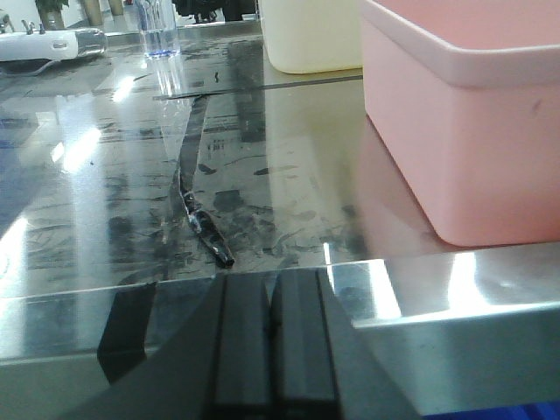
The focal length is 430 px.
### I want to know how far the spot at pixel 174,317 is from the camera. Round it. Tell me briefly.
Looks like 20 cm.

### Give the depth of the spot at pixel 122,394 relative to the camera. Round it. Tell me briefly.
Approximately 7 cm.

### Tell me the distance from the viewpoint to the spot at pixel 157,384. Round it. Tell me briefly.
The depth is 7 cm.

